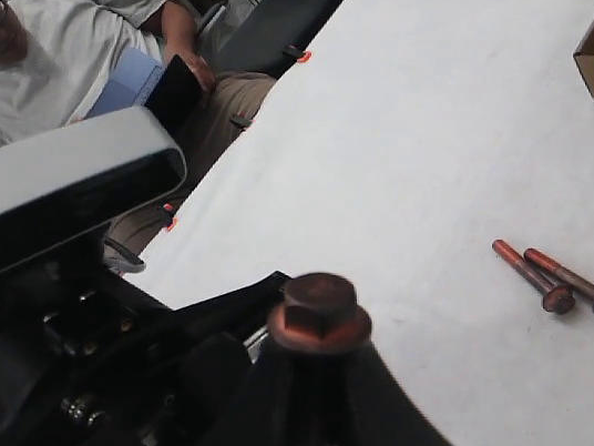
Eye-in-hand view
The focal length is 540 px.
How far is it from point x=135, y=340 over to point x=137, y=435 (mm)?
I get 33 mm.
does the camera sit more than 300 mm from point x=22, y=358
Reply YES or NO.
NO
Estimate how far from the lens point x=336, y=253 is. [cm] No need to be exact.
50 cm or so.
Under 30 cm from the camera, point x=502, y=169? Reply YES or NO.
NO
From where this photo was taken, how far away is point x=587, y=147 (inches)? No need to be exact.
I'd estimate 16 in.
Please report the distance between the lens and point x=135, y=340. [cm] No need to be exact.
Point x=135, y=340 sits about 17 cm away.
